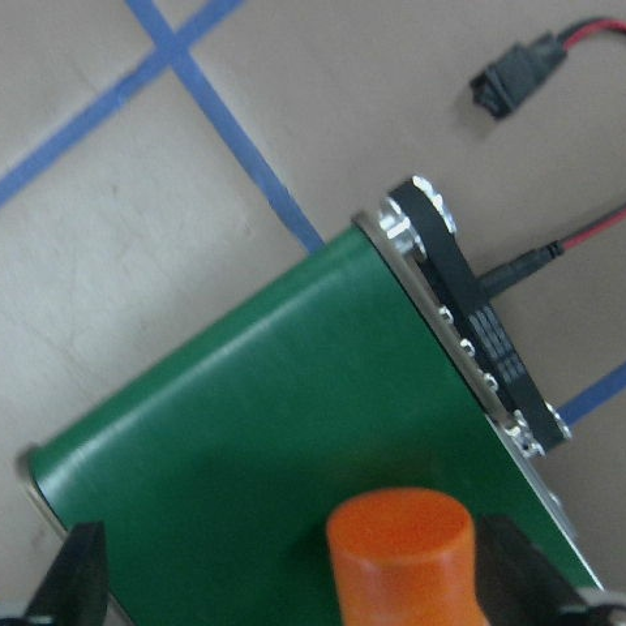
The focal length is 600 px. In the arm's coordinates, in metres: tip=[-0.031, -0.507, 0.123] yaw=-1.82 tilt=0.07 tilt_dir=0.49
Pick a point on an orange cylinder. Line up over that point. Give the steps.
Orange cylinder: pixel (401, 541)
Going straight down, the gripper lands at: (282, 463)
Offset right in the picture ≈ 0.036 m
Offset up in the picture ≈ -0.016 m
Picture right, in the arm's axes = (cos(yaw), sin(yaw)) = (cos(-1.82), sin(-1.82)) = (-0.247, -0.969)
Picture up, in the arm's axes = (-sin(yaw), cos(yaw)) = (0.969, -0.247)
Move = offset right × picture right + offset up × picture up = 0.036 × (-0.247, -0.969) + (-0.016) × (0.969, -0.247) = (-0.024, -0.031) m
New position = tip + move = (-0.031, -0.507) + (-0.024, -0.031) = (-0.055, -0.538) m
Distance to move = √((-0.024)² + (-0.031)²) = 0.039 m
Lined up before the move (within 0.02 m)? 0.039 ≥ 0.02, so no
